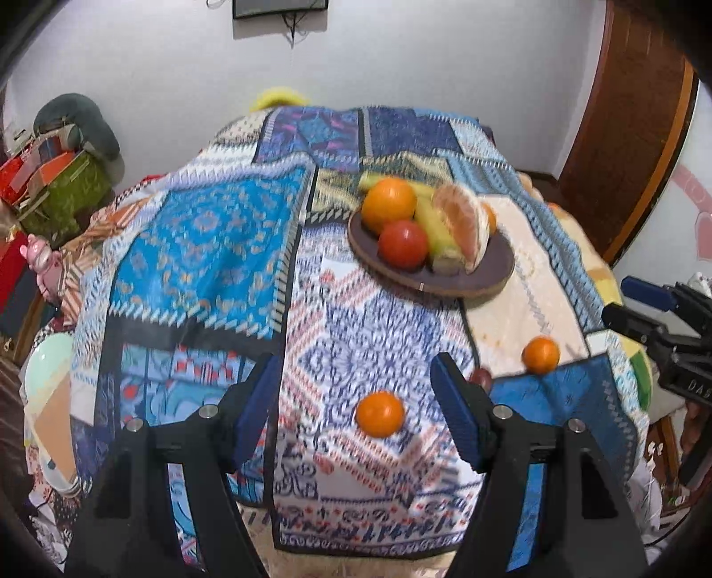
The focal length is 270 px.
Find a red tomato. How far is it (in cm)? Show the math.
Position in the image: (404, 239)
Opposite edges: (378, 245), (428, 245)
Span in the image = 428 - 378 = 50 px
Actual span ≈ 4.7 cm
Depth = focal length * actual span / span in the image = 270 * 4.7 / 50 = 25.4 cm
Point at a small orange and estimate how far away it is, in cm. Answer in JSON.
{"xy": [379, 412], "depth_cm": 16.8}
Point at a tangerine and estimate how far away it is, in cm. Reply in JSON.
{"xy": [391, 199], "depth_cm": 26.8}
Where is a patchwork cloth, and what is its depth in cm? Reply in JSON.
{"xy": [233, 262], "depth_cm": 26.0}
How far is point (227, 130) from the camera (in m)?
0.434
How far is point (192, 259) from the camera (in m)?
0.247
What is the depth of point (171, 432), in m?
0.060
